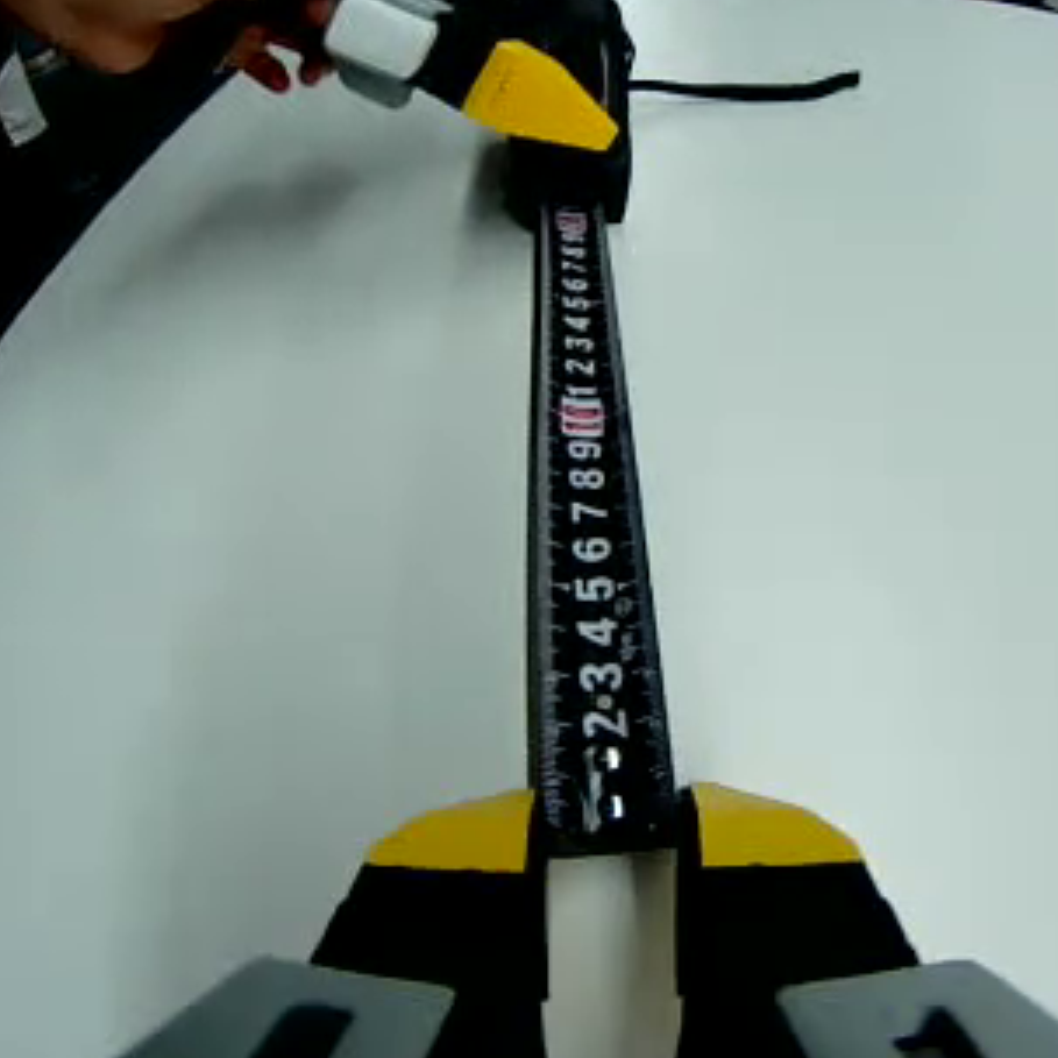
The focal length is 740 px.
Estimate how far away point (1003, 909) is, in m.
0.10
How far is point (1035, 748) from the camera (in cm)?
12.7
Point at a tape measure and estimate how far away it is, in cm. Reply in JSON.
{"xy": [602, 776], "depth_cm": 11.4}
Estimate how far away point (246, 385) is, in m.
0.21
